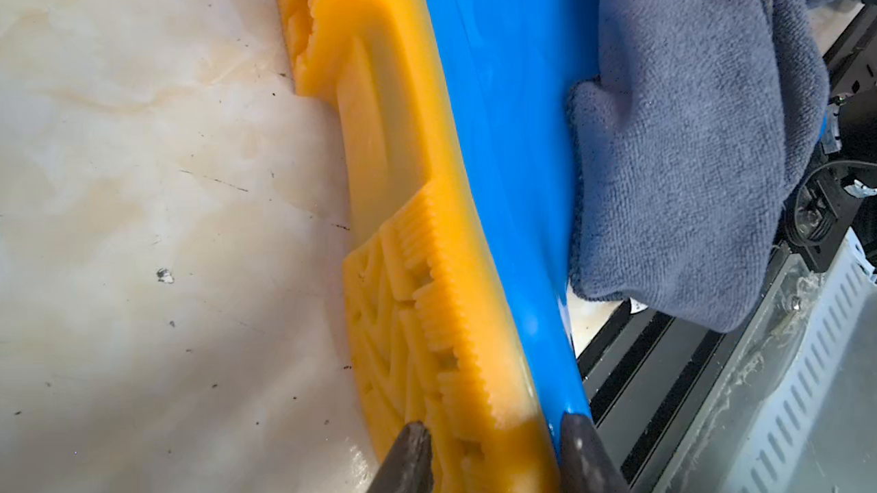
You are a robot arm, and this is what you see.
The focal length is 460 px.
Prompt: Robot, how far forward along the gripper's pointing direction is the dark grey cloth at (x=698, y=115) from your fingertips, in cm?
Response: I'd say 10 cm.

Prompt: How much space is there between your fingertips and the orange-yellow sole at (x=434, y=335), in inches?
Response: The fingertips are 1 in from the orange-yellow sole at (x=434, y=335).

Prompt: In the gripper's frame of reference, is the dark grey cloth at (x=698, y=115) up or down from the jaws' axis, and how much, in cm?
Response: For the arm to point straight at the dark grey cloth at (x=698, y=115), its up/down shift in gripper coordinates is 4 cm up.

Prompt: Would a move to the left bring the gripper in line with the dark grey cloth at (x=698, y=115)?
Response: nope

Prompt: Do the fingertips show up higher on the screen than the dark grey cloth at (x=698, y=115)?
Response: Nope.

